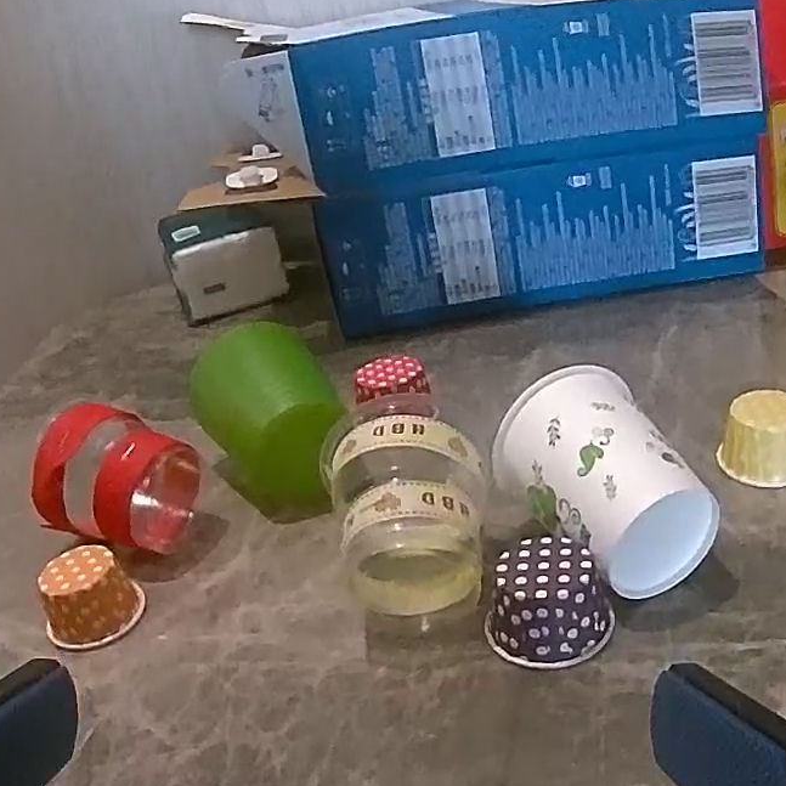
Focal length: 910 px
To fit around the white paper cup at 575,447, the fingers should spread 2.1 inches.
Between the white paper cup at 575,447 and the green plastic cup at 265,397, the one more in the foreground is the white paper cup.
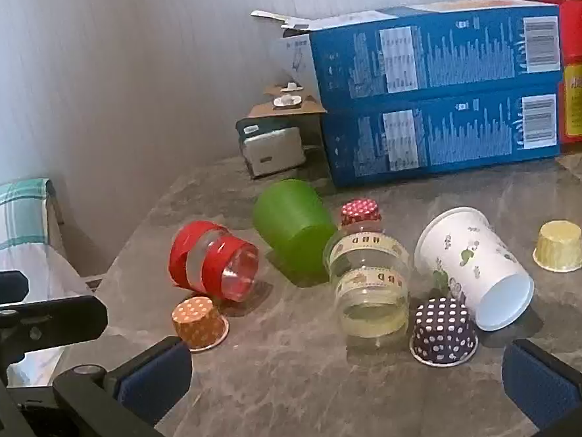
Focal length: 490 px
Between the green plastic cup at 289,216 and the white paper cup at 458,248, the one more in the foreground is the white paper cup.
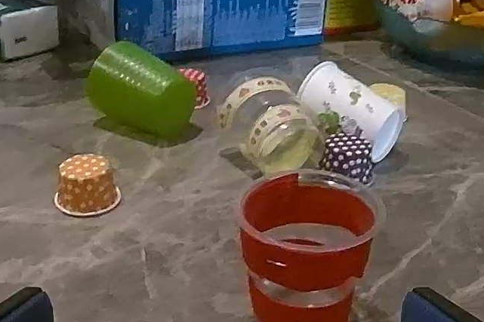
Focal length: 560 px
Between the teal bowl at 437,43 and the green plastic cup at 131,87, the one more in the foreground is the green plastic cup.
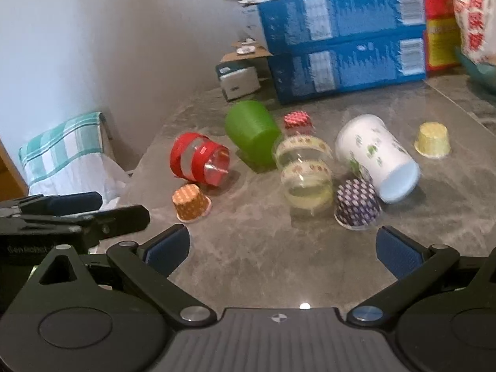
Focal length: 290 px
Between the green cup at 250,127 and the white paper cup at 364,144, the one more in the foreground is the white paper cup.
